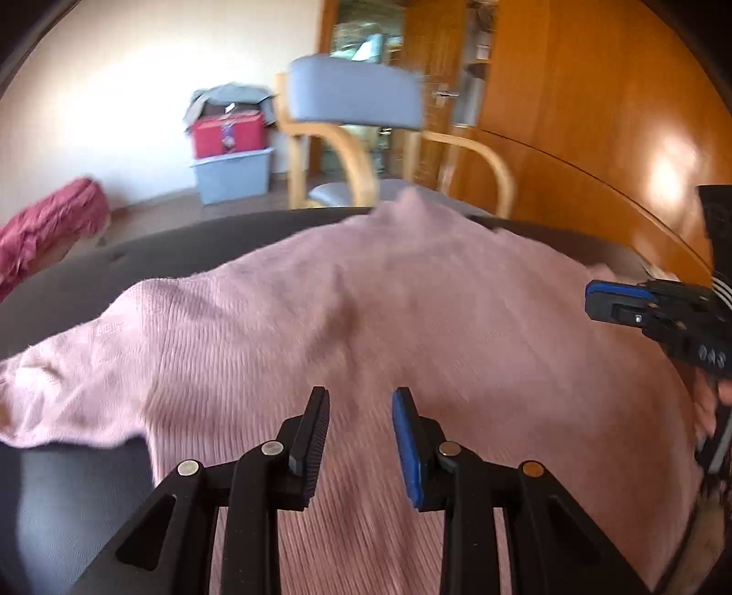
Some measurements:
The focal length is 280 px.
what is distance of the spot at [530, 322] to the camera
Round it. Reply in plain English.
The estimated depth of the spot at [530, 322] from the camera is 22cm.
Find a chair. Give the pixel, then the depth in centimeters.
[357, 119], 70cm
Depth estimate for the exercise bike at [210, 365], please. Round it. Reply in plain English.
I can't tell, because I don't see any exercise bike.
